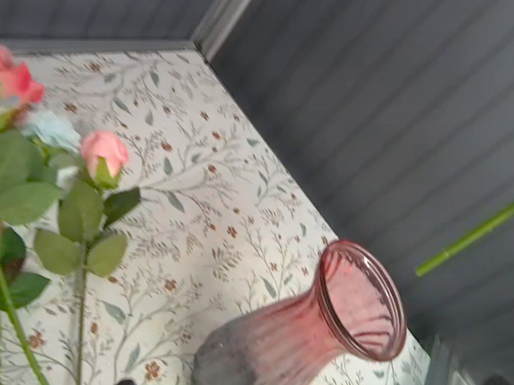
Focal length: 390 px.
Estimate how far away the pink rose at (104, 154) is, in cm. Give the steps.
Physical size ≈ 6.0 cm
Opposite edges: (95, 131), (116, 183)
Size in pixels = √((116 − 95)² + (183 − 131)²) = 56 px
Distance = focal length × physical size ÷ size in pixels = 390 × 6.0 ÷ 56 = 41.8 cm
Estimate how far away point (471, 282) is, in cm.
71.3
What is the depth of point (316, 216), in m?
0.73
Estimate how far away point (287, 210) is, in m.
0.68
